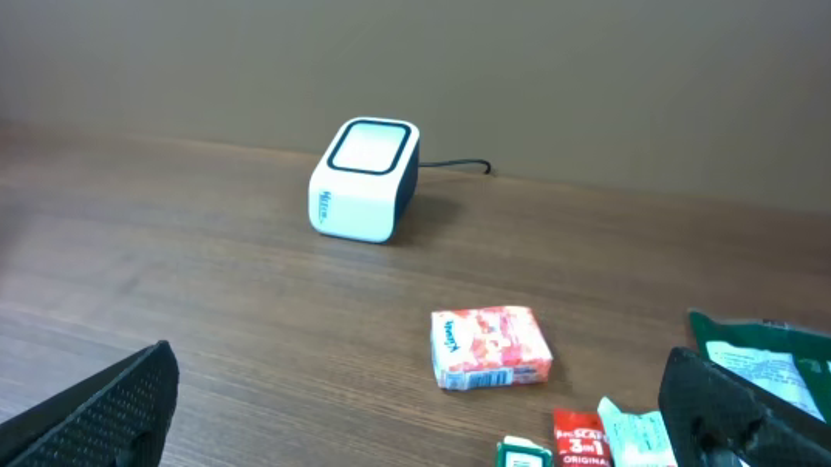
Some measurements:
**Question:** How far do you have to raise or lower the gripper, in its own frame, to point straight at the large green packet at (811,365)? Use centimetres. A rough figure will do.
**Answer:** Down by 17 cm

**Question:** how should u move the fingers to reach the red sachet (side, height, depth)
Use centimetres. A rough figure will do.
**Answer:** Right by 9 cm, then down by 18 cm, then forward by 13 cm

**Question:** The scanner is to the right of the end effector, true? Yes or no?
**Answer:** No

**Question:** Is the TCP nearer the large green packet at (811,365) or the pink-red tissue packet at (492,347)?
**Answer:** The pink-red tissue packet

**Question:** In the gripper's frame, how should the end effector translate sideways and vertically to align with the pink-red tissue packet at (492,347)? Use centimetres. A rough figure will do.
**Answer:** Right by 5 cm, then down by 16 cm

